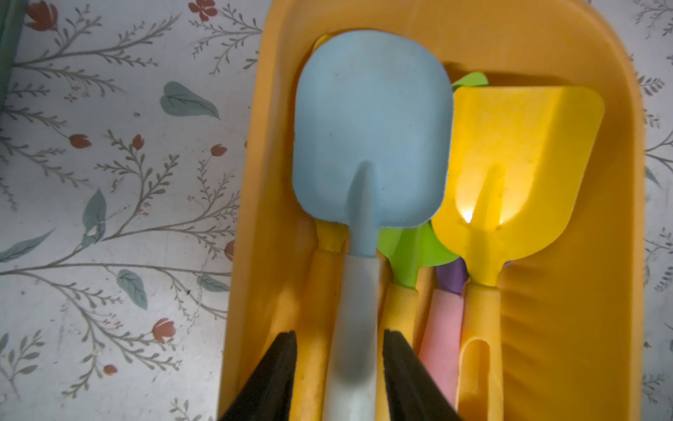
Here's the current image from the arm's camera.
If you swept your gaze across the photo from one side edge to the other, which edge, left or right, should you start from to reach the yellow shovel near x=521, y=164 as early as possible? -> right
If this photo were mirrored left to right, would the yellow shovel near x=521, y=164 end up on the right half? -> no
